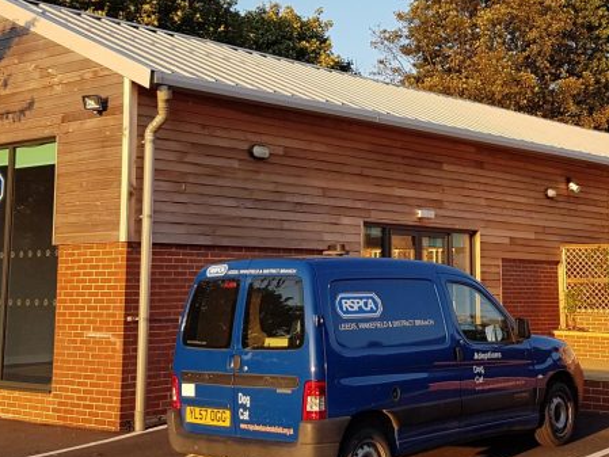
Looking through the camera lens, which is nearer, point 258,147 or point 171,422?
point 171,422

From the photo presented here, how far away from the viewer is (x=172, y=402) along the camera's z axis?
26.4 feet

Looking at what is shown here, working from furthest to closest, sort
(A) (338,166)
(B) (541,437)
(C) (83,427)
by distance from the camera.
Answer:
(A) (338,166) → (C) (83,427) → (B) (541,437)

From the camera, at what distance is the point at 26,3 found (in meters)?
13.1

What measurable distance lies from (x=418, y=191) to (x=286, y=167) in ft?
9.26

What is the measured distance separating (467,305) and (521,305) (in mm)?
8297

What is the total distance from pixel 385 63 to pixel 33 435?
33.7 m

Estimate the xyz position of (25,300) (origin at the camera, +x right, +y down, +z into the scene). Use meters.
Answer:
(-3.44, 0.87, 12.48)

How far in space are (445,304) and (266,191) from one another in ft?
14.6

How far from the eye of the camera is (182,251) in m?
11.4

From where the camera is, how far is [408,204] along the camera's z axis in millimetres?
14501

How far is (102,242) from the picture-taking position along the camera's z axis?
11.2m

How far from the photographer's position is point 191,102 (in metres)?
11.5

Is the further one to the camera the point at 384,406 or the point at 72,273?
the point at 72,273

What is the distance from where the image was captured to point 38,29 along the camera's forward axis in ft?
40.4

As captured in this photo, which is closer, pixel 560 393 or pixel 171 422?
pixel 171 422

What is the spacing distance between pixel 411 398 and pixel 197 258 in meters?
4.47

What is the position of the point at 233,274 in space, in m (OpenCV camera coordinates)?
(-0.54, 0.35, 7.76)

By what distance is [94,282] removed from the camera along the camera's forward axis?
11.2 metres

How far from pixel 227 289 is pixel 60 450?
11.1 feet

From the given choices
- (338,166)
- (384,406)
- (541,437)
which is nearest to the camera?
(384,406)

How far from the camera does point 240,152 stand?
12.0m

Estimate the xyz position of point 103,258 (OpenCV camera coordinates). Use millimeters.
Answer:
(-2223, 320, 11164)
